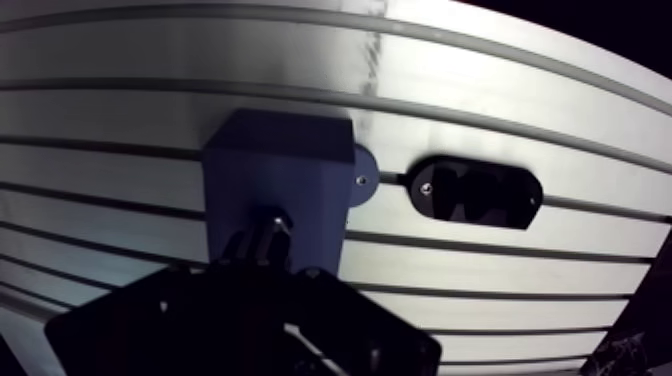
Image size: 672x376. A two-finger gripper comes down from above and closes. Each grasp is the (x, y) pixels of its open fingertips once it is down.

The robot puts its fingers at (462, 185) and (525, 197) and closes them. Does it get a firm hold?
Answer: No

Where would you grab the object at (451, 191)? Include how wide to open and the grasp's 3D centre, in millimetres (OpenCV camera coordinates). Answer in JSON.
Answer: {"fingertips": [[474, 226], [484, 151]], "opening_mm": 59, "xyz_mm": [102, -5, 251]}

